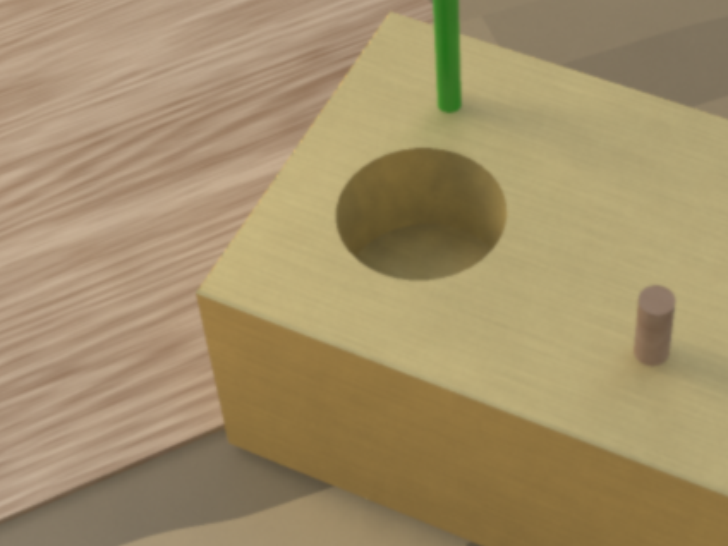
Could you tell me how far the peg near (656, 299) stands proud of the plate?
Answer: Around 13mm
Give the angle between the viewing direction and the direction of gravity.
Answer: Around 38 deg
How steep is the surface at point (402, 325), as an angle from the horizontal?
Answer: Around 0 deg
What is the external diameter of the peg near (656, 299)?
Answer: Around 6mm
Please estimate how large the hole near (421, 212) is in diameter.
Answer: Around 29mm
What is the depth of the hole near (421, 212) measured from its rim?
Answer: Around 21mm
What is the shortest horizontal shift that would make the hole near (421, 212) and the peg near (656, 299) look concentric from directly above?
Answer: Around 46mm
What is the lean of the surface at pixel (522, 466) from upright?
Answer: Around 0 deg
